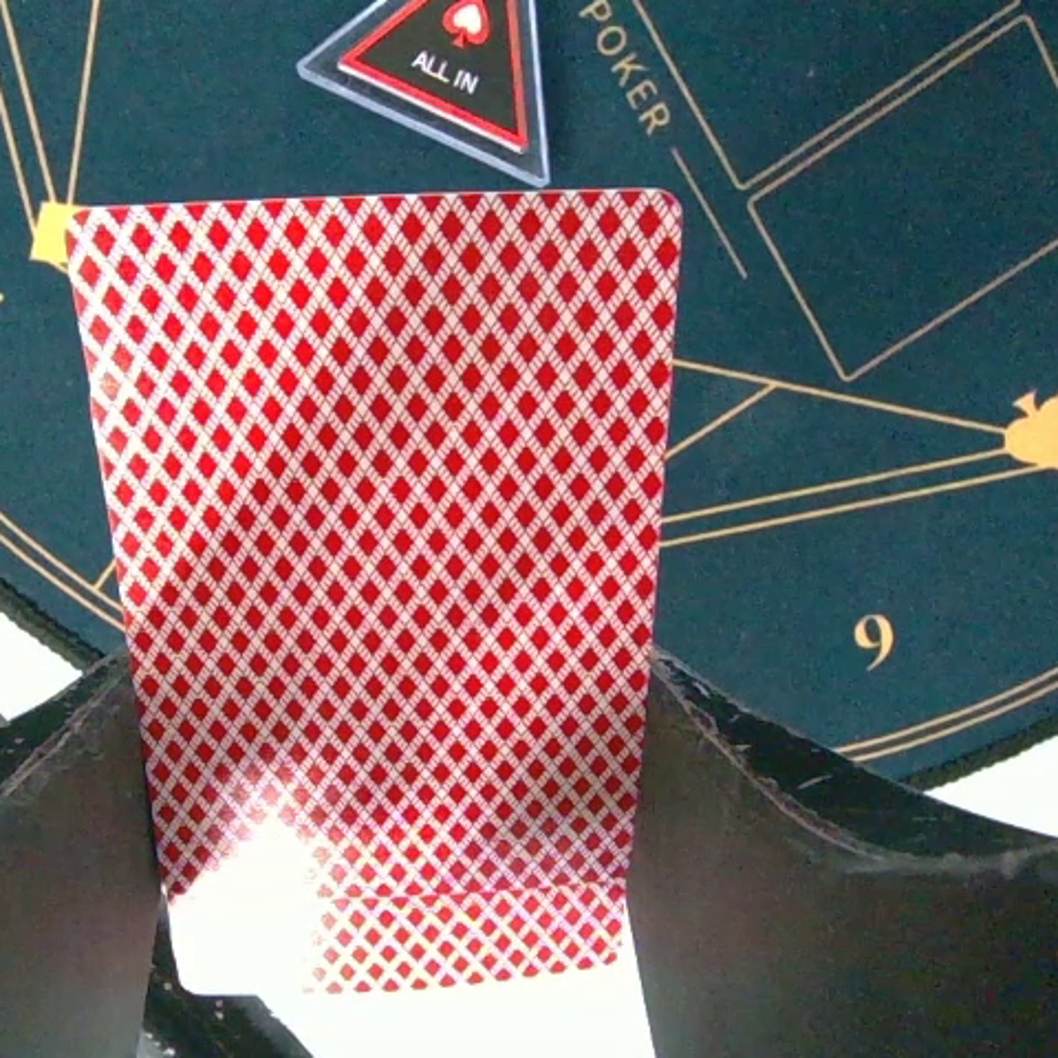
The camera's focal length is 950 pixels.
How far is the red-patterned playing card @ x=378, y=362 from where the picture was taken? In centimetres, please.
Depth: 10.0 centimetres.
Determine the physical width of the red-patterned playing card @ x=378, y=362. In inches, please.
About 2.4 inches, judging by the image.
